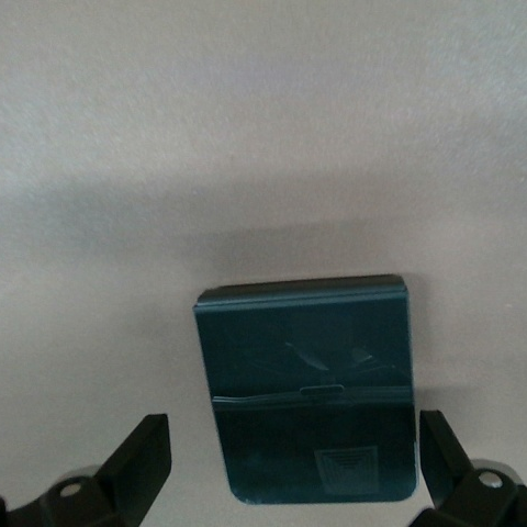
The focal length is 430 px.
The phone at pixel x=310, y=385 has a depth from the camera of 142 mm.
For the fingers to point right at the phone at pixel x=310, y=385, the wrist-cam view says move up.
Taken left-right from the claw, the phone at pixel x=310, y=385 is located 6 mm right.
